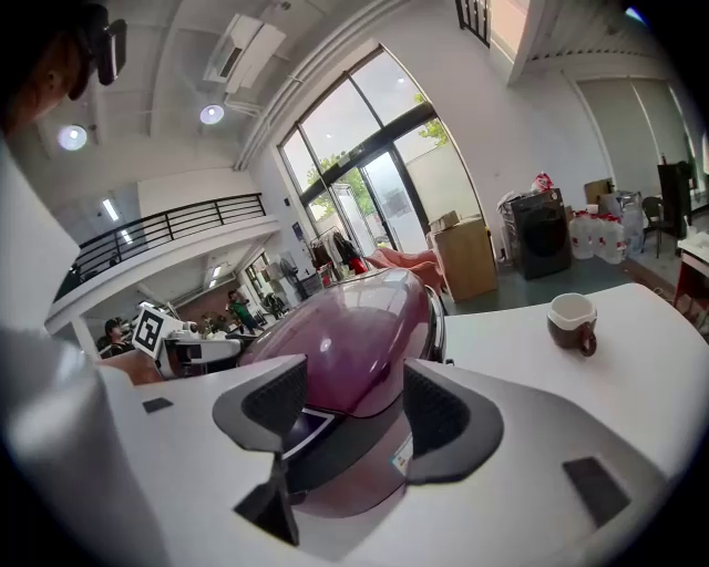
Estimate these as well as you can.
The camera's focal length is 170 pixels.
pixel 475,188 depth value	2.001 metres
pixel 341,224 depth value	3.689 metres
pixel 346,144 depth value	2.926 metres
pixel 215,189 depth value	3.387 metres
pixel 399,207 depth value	2.942 metres
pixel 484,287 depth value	1.605 metres
